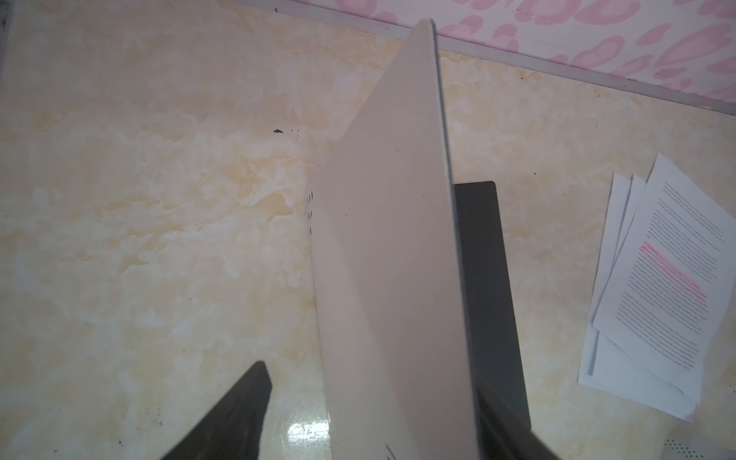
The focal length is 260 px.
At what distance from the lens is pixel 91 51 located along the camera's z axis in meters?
0.27

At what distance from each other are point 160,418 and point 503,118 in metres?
0.52

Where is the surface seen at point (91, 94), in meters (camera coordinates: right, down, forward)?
(-0.274, -0.130, 0.264)

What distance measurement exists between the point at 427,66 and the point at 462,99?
0.32m

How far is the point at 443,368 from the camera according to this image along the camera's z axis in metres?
0.08

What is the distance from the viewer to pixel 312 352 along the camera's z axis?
286 millimetres

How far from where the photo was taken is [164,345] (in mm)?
259

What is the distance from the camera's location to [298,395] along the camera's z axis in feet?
0.92

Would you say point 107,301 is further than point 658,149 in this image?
No

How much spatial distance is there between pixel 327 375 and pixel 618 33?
571mm

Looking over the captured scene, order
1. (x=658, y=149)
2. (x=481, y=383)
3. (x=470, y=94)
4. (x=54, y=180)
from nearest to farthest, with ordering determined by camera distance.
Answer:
(x=481, y=383) < (x=54, y=180) < (x=470, y=94) < (x=658, y=149)

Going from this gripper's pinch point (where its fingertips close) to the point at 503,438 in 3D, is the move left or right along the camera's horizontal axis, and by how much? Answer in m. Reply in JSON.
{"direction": "right", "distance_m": 0.036}

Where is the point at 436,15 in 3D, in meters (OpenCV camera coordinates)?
(0.105, -0.269, 0.347)

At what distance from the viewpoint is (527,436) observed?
0.199ft

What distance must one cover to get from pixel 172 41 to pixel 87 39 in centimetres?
7.9

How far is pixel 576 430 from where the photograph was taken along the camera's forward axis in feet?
1.14

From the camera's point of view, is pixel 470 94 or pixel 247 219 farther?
pixel 470 94

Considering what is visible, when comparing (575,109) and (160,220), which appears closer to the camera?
(160,220)

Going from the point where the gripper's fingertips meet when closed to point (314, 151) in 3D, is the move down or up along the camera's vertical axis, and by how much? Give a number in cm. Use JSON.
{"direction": "up", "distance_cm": 13.7}

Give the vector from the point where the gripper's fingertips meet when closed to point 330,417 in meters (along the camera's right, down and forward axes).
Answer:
(-0.029, 0.133, 0.177)

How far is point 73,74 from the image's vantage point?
0.861ft

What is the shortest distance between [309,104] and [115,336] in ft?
0.99

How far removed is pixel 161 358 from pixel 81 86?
27.1cm

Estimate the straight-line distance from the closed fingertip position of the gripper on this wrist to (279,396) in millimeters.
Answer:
231

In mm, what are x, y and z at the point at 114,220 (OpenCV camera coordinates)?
(-245, -9, 259)

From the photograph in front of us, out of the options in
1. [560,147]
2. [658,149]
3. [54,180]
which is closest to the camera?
[54,180]

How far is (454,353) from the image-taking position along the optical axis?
75 mm
